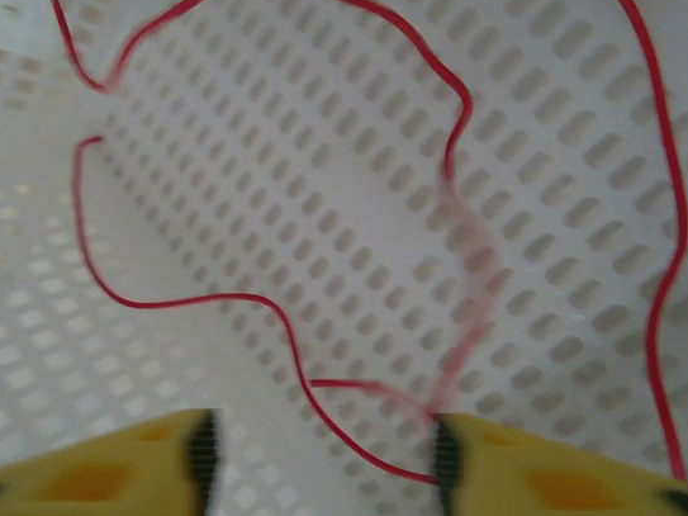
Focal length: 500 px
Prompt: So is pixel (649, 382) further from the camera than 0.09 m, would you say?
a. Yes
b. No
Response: a

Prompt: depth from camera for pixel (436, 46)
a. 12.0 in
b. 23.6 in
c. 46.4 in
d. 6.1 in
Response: d

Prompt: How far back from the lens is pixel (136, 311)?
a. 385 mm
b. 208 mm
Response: b

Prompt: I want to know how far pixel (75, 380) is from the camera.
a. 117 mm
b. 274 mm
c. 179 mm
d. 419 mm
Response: c

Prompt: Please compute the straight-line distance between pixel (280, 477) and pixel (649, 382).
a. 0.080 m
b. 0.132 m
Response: b

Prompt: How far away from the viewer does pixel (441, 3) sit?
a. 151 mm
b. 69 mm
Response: a

